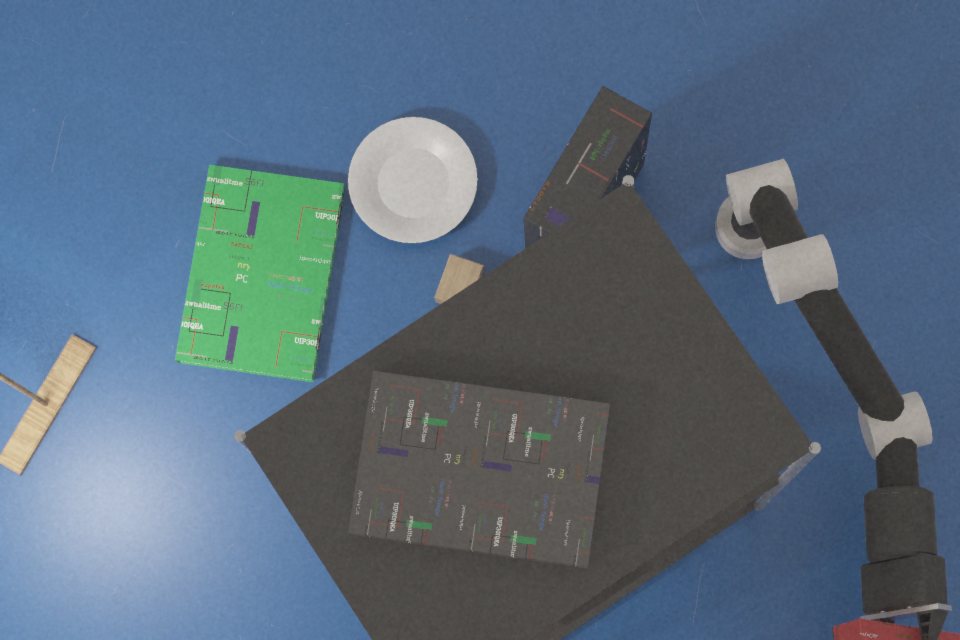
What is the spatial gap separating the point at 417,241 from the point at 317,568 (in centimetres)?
37.1

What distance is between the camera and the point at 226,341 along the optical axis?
240.0 centimetres

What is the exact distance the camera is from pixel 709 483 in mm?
1852

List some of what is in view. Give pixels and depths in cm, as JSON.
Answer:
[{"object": "plate", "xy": [412, 180], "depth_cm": 244.2}, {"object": "book", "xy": [260, 273], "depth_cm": 241.3}]

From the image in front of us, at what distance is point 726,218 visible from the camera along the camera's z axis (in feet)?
7.844

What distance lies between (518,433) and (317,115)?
2.398 ft

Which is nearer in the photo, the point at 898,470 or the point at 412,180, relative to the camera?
the point at 898,470

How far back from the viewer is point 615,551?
1.844 meters

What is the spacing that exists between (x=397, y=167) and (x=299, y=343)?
0.741ft

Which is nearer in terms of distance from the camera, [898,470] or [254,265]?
[898,470]

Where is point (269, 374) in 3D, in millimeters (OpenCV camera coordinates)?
(-230, 60, 2412)

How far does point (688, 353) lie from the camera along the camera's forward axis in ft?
6.141

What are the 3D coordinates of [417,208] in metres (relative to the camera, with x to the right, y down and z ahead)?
(-0.069, -0.123, 2.436)

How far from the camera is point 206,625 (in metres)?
2.367

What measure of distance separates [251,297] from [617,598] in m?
0.513

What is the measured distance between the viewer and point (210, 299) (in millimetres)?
2409

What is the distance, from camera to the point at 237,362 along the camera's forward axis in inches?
94.33
